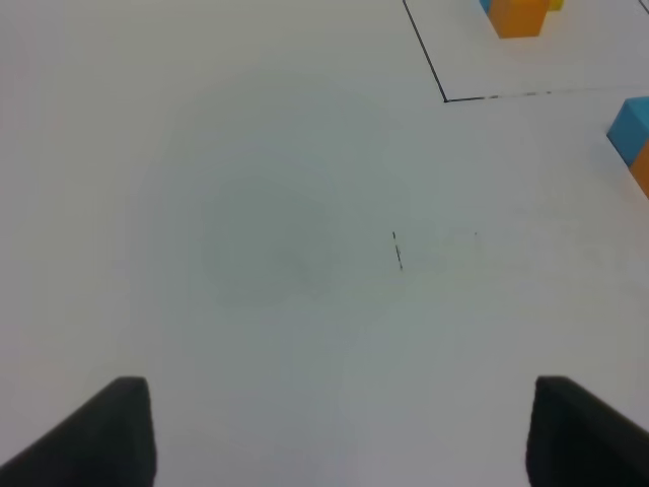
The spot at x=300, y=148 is 0.0 cm above the table.
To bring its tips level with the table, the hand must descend 23.6 cm.
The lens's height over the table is 35.4 cm.
